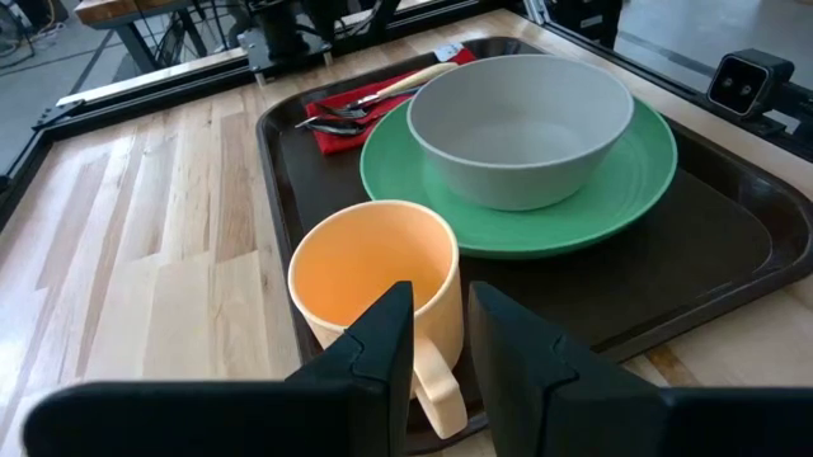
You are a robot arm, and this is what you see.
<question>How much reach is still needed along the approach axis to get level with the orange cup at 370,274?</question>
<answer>14.1 cm.</answer>
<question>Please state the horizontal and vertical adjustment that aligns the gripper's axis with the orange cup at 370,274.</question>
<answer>Left 3.6 cm, then down 5.9 cm.</answer>
